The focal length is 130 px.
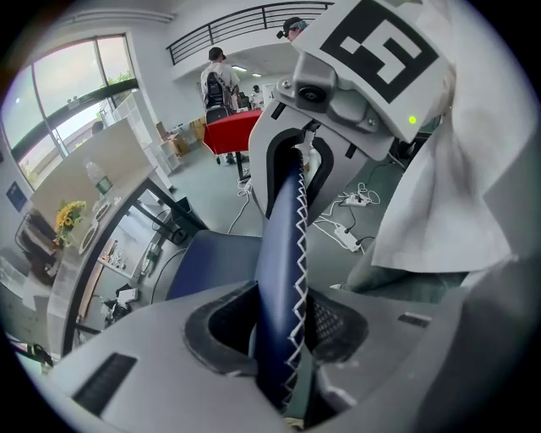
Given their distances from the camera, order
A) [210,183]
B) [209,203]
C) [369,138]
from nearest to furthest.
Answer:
[369,138] → [209,203] → [210,183]

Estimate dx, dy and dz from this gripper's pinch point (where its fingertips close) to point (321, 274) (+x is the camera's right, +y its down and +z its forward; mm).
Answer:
(322, 341, 692)

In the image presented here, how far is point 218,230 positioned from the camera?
1.116 m

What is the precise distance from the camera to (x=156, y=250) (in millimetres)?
998

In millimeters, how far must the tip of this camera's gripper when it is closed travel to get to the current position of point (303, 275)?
42

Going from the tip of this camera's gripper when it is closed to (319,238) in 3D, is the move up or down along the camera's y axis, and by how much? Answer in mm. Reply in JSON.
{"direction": "down", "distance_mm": 120}

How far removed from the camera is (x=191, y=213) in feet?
3.002

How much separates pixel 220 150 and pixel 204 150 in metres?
2.200

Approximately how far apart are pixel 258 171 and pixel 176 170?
10.172 feet

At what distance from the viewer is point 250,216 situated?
1.177 metres

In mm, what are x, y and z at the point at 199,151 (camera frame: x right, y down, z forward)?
(-1825, -1622, 2730)

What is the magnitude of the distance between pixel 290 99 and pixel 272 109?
1.7 centimetres

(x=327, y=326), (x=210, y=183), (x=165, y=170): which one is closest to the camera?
(x=327, y=326)

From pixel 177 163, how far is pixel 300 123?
3.368 meters

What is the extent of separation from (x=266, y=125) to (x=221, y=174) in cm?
191.5

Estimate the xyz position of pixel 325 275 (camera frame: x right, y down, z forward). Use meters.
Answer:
(0.358, 0.399, 0.793)

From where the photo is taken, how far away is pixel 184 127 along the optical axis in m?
3.089

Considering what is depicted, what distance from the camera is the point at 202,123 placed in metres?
3.379

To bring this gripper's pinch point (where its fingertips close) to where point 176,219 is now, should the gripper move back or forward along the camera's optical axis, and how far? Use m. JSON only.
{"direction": "forward", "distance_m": 0.744}

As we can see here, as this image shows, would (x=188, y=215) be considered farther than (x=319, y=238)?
No

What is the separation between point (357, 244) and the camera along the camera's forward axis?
870mm

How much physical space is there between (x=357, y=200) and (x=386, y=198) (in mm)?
461

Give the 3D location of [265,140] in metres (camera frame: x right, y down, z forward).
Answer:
(-0.007, -0.065, 0.100)

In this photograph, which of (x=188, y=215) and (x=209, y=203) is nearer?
(x=188, y=215)

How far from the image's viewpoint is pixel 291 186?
108 mm

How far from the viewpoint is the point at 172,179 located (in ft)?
6.515

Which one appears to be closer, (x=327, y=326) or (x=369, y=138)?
(x=327, y=326)
